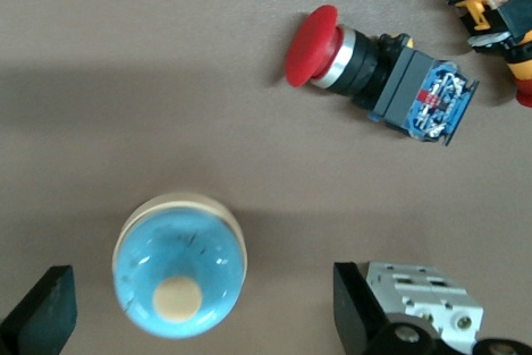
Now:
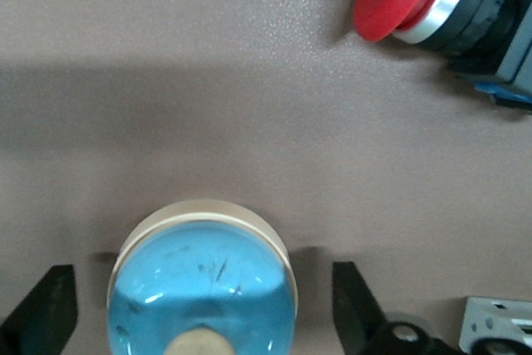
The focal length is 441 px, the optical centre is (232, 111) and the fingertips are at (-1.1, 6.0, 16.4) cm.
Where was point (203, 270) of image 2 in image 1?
[180, 239]
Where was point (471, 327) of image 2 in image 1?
[370, 282]
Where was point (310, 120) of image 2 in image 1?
[257, 137]
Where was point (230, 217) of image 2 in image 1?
[200, 204]
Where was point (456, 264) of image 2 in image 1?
[361, 238]
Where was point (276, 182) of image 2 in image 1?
[233, 179]
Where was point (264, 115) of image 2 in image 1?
[225, 133]
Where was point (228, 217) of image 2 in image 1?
[198, 205]
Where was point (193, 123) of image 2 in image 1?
[174, 138]
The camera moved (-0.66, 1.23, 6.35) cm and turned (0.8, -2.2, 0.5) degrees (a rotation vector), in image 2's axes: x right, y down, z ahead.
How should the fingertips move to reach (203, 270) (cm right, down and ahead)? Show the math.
Match in image 1: (180, 239)
Lens distortion: small
With the camera's turn undone = (180, 239) rotated by (-0.8, 2.2, -0.5) degrees = (198, 246)
Parallax in y = 246 - 270 = -24 px
Pixels from centre = 246 - 111 = 135 px
Depth = (focal length × move down - pixels from centre × move ahead) / parallax = (441 × 1.23 - 135 × 6.35) / (-24) = (542.43 - 857.25) / (-24) = -314.82 / (-24) = 13.1 cm
Right of the camera = (x - centre x) × depth / focal length = (203 - 232) × 13.1 / 441 = -0.9 cm
Down from the camera = (y - centre y) × depth / focal length = (270 - 111) × 13.1 / 441 = 4.7 cm
From the fingertips = (right, down, depth) - fingertips = (-0.9, 4.7, 13.1) - (-1.1, 6.0, 16.4) = (0.2, -1.3, -3.3) cm
Between the fingers? maybe
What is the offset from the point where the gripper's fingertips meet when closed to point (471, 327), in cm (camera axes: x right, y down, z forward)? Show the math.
Match in image 1: (370, 282)
Lens distortion: small
With the camera's turn undone = (370, 282) rotated by (-0.8, 2.2, -0.5) degrees = (391, 290)
Parallax in x = 391 - 471 = -80 px
Pixels from centre = 391 - 232 = 159 px
Depth = (focal length × move right - pixels from centre × move ahead) / parallax = (441 × (-0.66) - 159 × 6.35) / (-80) = (-291.06 - 1009.65) / (-80) = -1300.71 / (-80) = 16.3 cm
Right of the camera = (x - centre x) × depth / focal length = (471 - 232) × 16.3 / 441 = 8.8 cm
Down from the camera = (y - centre y) × depth / focal length = (327 - 111) × 16.3 / 441 = 8.0 cm
From the fingertips = (right, down, depth) - fingertips = (8.8, 8.0, 16.3) - (-1.1, 6.0, 16.4) = (9.9, 2.0, -0.1) cm
Between the fingers? no
